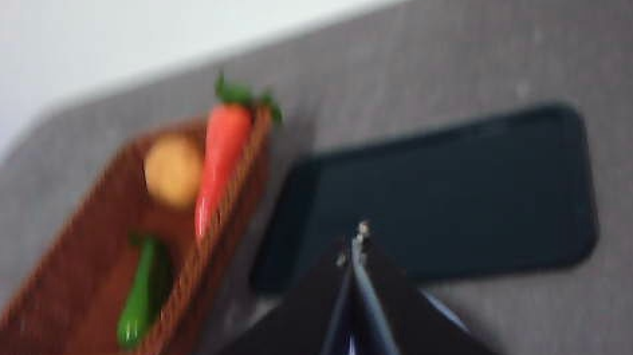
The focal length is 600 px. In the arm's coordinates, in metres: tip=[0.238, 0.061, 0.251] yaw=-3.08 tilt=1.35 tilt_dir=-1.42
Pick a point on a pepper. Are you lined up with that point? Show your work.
Pepper: at (144, 291)
Going straight down, the gripper lands: below the picture
Gap right in the picture ≈ -0.256 m
Gap up in the picture ≈ 0.239 m
Picture right, in the arm's axes = (cos(yaw), sin(yaw)) = (cos(-3.08), sin(-3.08)) = (-0.998, -0.062)
Picture up, in the arm's axes = (-sin(yaw), cos(yaw)) = (0.062, -0.998)
Move = gap right * picture right + gap up * picture up = -0.256 * (-0.998, -0.062) + 0.239 * (0.062, -0.998) = (0.270, -0.223) m
Goal = tip + move = (0.238, 0.061) + (0.270, -0.223) = (0.508, -0.162) m
Distance to move = sqrt(0.270^2 + (-0.223)^2) = 0.350 m
Lined up (within 0.02 m)? 0.350 >= 0.02, so no
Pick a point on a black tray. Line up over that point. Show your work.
Black tray: at (449, 198)
Going straight down, the gripper lands: below the picture
Gap right in the picture ≈ -0.006 m
Gap up in the picture ≈ 0.269 m
Picture right, in the arm's axes = (cos(yaw), sin(yaw)) = (cos(-3.08), sin(-3.08)) = (-0.998, -0.062)
Picture up, in the arm's axes = (-sin(yaw), cos(yaw)) = (0.062, -0.998)
Move = gap right * picture right + gap up * picture up = -0.006 * (-0.998, -0.062) + 0.269 * (0.062, -0.998) = (0.023, -0.268) m
Goal = tip + move = (0.238, 0.061) + (0.023, -0.268) = (0.261, -0.207) m
Distance to move = sqrt(0.023^2 + (-0.268)^2) = 0.269 m
Already lined up (within 0.02 m)? 0.269 >= 0.02, so no
